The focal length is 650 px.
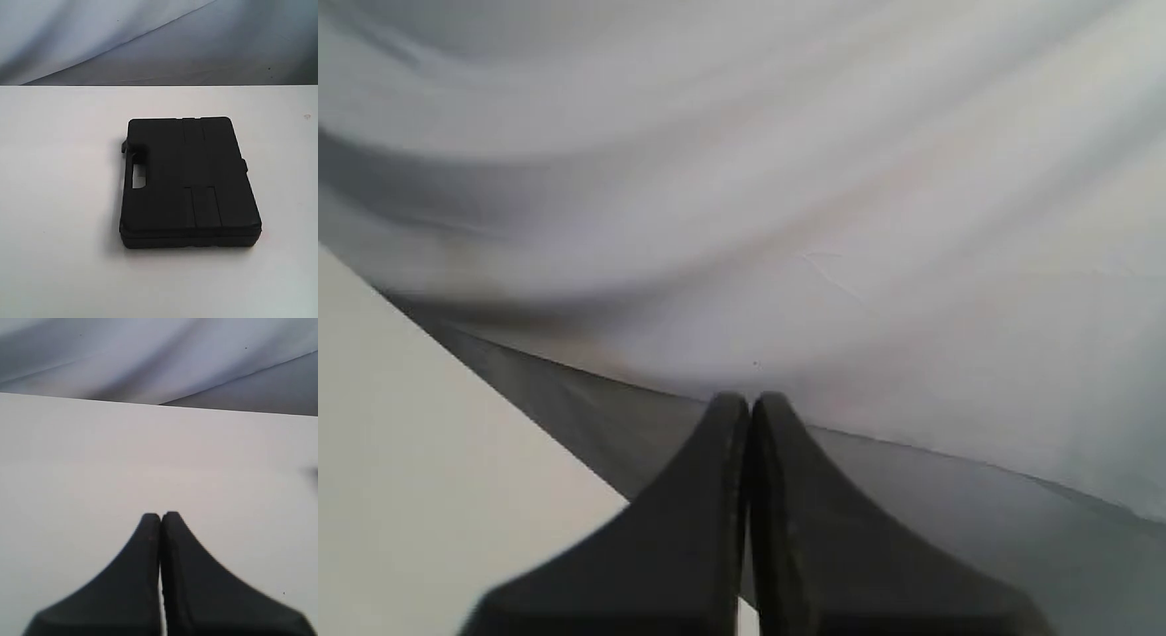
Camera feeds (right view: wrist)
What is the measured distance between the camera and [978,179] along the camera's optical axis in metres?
0.704

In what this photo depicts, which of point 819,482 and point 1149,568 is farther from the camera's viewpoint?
point 1149,568

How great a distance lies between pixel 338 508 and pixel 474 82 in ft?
2.204

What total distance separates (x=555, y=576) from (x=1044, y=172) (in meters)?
0.709

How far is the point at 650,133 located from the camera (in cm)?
87.6

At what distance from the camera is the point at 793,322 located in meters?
0.849

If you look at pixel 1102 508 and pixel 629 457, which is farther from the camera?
pixel 629 457

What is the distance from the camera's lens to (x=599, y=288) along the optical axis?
986 millimetres

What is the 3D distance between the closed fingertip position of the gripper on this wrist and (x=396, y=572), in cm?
52.7

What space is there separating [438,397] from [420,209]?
518 millimetres

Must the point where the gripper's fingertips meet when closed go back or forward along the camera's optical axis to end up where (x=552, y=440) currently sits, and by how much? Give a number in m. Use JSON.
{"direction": "forward", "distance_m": 0.600}

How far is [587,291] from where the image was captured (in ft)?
3.272

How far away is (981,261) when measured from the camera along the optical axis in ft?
2.365

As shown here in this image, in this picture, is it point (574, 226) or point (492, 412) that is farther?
point (574, 226)

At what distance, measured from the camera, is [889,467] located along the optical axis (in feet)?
2.729

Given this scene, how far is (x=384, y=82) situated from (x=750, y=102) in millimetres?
660

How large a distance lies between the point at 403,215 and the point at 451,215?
13.0 centimetres

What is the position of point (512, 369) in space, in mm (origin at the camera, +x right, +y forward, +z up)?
(-406, 1166, -139)

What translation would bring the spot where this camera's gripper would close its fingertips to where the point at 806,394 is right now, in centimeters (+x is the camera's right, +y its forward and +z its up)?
(8.6, 74.6, -10.3)

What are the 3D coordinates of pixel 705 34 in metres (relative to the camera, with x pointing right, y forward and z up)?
(-0.043, 0.804, 0.315)

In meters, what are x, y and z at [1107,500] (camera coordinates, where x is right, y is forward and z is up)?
(0.392, 0.705, -0.225)

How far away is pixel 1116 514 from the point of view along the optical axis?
70.6 cm

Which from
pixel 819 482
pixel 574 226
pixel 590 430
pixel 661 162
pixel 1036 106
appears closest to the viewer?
pixel 819 482

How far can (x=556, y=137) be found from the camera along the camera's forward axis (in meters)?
0.945

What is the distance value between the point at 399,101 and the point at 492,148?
193 mm

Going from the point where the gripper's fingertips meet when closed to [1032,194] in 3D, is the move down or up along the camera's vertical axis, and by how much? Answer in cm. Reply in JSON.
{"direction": "up", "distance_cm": 13.4}

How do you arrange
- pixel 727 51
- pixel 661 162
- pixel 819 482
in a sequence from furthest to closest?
pixel 661 162 → pixel 727 51 → pixel 819 482
